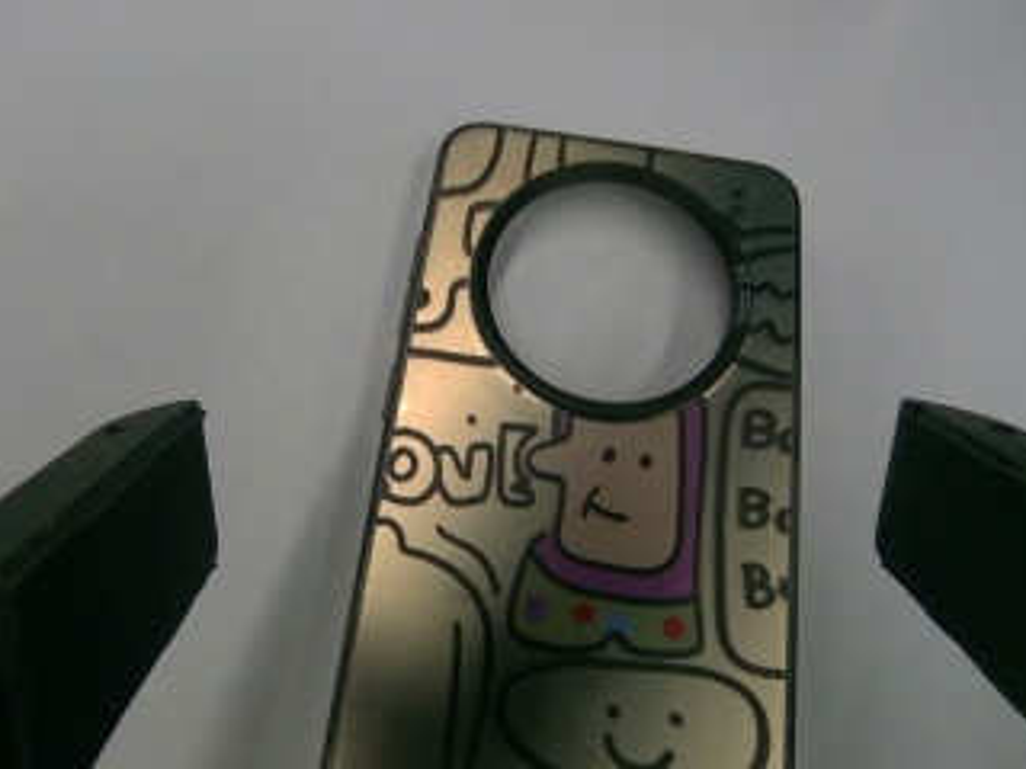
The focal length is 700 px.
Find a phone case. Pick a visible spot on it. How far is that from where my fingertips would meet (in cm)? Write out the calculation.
Where the fingertips would meet: pixel (531, 431), depth ≈ 11.4 cm
Phone case: pixel (572, 620), depth ≈ 12.2 cm
Ahead = object depth - fingertip depth = 12.2 - 11.4 = 0.8 cm
Right of the fingertips ≈ 0.8 cm
Down from the fingertips ≈ 3.4 cm
Total distance = sqrt(ahead^2 + right^2 + down^2) = sqrt(0.8^2 + 0.8^2 + 3.4^2) = 3.6 cm
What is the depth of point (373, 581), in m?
0.124
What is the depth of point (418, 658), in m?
0.120
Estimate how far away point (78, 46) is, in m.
0.165
